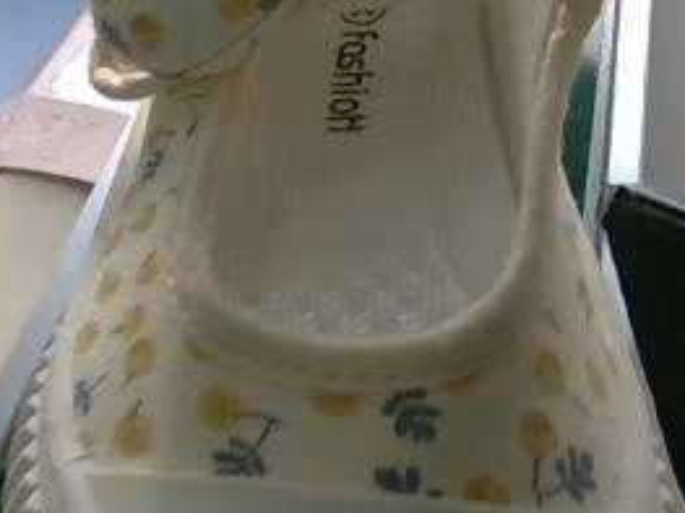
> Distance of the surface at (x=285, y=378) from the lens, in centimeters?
About 10.5 cm
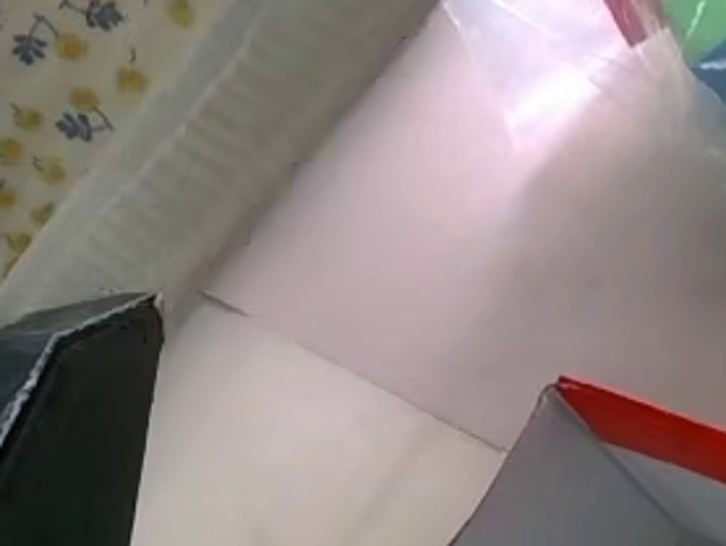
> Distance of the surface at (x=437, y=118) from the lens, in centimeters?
About 52.9 cm
